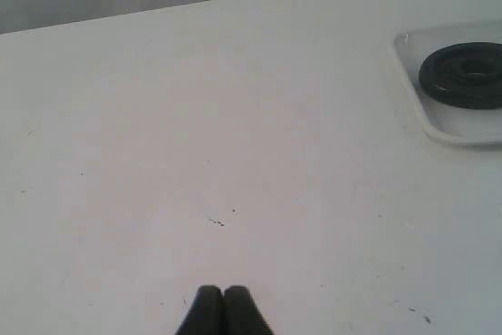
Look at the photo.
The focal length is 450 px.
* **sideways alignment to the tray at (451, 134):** 19 cm to the right
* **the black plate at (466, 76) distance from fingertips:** 37 cm
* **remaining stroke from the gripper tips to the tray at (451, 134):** 26 cm
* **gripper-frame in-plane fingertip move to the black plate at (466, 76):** 22 cm to the right, 3 cm up
